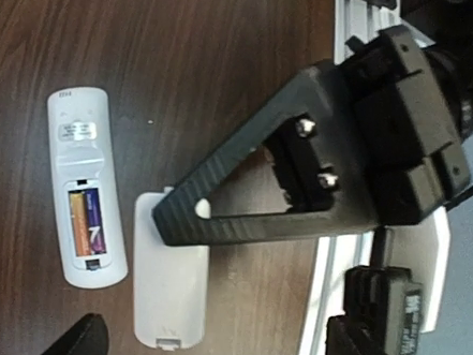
Q: Rejecting the object shown lower in the frame, which of the batteries or the remote control would be chosen? Answer in JSON.
A: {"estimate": "the remote control"}
Q: Treating the picture as a map oriented with south at the top, which is further south: the remote control or the batteries? Answer in JSON.
A: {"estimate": "the remote control"}
